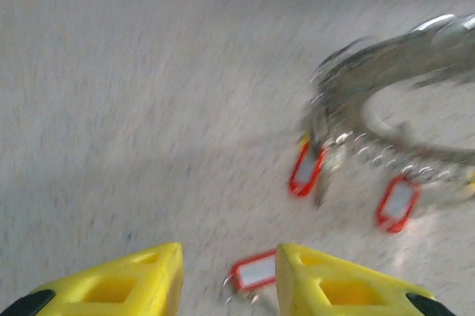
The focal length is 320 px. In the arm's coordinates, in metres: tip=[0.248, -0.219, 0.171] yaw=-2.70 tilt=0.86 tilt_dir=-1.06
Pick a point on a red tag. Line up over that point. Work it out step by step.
Red tag: pixel (400, 199)
Going straight down, the gripper lands at: (247, 266)
Gap right in the picture ≈ 0.120 m
Gap up in the picture ≈ 0.050 m
Picture right, in the arm's axes = (cos(yaw), sin(yaw)) = (cos(-2.70), sin(-2.70)) = (-0.904, -0.427)
Picture up, in the arm's axes = (-sin(yaw), cos(yaw)) = (0.427, -0.904)
Move = gap right * picture right + gap up * picture up = 0.120 * (-0.904, -0.427) + 0.050 * (0.427, -0.904) = (-0.087, -0.096) m
Goal = tip + move = (0.248, -0.219) + (-0.087, -0.096) = (0.161, -0.315) m
Length of the move = sqrt((-0.087)^2 + (-0.096)^2) = 0.130 m
Lined up already (within 0.02 m)? 0.130 >= 0.02, so no
